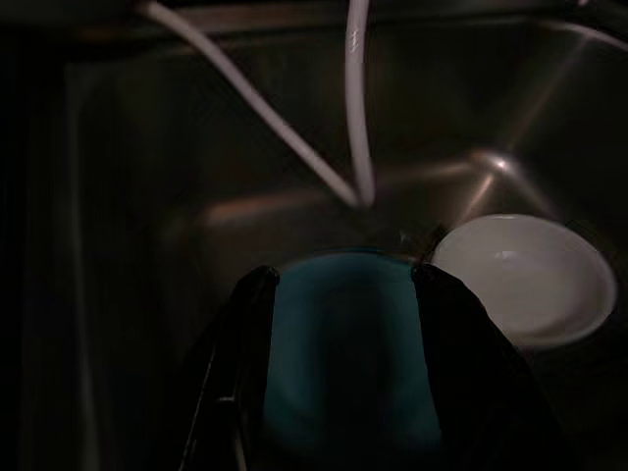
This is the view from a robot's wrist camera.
Comparing pixel (460, 21) and pixel (53, 228), the smaller distance from the camera belongs to pixel (53, 228).
When pixel (444, 281) and pixel (169, 199) are compared by camera distance, the farther is pixel (169, 199).
The range from the camera to pixel (203, 78) is 12.0 inches.
Going straight from pixel (323, 26) to pixel (460, 21) covers 5.6 inches.
